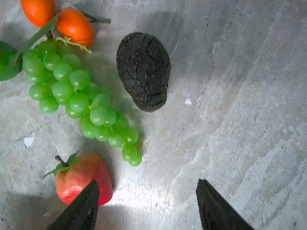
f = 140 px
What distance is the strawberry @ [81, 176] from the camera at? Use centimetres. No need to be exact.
Approx. 16 cm

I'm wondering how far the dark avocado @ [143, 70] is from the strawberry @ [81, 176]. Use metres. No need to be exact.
Approx. 0.13 m

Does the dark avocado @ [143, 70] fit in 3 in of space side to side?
Yes

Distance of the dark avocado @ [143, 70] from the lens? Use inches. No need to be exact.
Approx. 5 in

